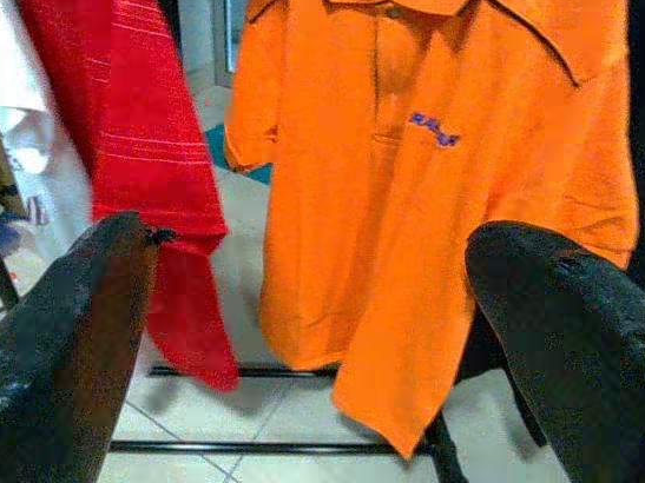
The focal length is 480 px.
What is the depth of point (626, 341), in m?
0.061
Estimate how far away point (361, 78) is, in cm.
50.4
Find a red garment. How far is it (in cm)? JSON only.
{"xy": [145, 111], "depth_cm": 35.9}
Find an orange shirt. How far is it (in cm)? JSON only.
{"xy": [454, 103], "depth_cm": 42.2}
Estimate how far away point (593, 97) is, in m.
0.351
